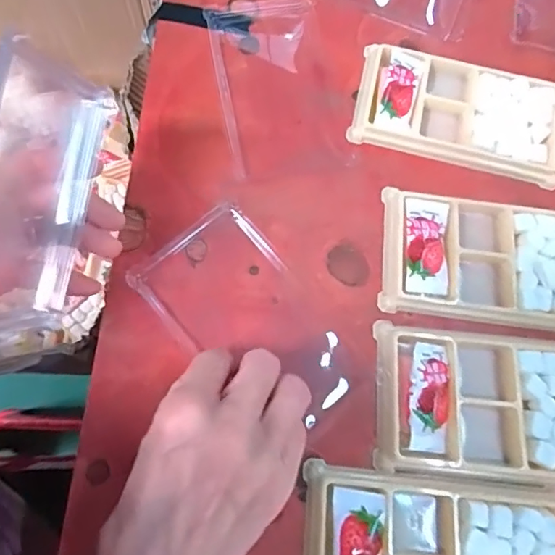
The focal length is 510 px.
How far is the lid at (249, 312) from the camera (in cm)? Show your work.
Endpoints: (175, 239), (335, 417)
True size ≈ 13.9 cm
Apparent size = √((335 − 175)² + (417 − 239)²) = 239 px
Distance from the camera = focal length × true size ÷ apparent size = 510 × 13.9 ÷ 239 = 29.7 cm
